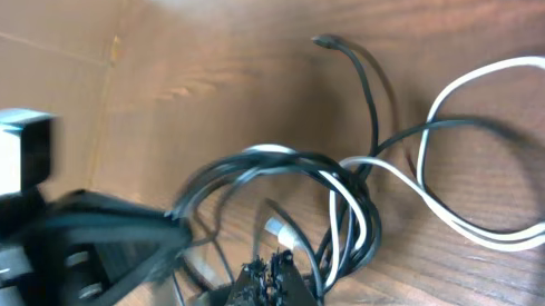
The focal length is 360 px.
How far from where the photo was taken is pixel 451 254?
21.6 cm

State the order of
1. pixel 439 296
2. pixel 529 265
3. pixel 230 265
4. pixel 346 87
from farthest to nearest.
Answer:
pixel 230 265
pixel 346 87
pixel 439 296
pixel 529 265

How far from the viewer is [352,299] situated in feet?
0.862

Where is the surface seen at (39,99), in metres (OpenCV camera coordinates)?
(-0.561, -0.129, 0.843)

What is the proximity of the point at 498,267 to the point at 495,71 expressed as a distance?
0.111m

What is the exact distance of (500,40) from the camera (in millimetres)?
217

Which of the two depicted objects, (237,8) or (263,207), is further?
(237,8)

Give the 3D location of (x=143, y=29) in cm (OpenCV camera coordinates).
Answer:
(-28.3, -27.0, 78.0)

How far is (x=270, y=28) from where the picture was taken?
0.404 m

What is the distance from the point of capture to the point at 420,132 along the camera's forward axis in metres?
0.246

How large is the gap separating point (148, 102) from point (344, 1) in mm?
462

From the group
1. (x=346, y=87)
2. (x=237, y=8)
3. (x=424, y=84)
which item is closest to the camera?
(x=424, y=84)

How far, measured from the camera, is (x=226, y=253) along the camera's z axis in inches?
15.46

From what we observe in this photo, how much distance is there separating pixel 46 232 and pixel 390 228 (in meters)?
0.214

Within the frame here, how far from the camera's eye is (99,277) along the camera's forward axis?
0.206 meters

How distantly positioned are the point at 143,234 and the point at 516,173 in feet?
0.690

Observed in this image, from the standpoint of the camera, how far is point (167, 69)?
0.624 meters

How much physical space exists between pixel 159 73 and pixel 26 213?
19.05 inches

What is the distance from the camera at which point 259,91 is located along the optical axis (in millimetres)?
398

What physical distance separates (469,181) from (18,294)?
0.258m

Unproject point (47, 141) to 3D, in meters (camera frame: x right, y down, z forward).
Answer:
(-0.139, -0.007, 0.215)

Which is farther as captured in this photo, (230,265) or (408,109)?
(230,265)
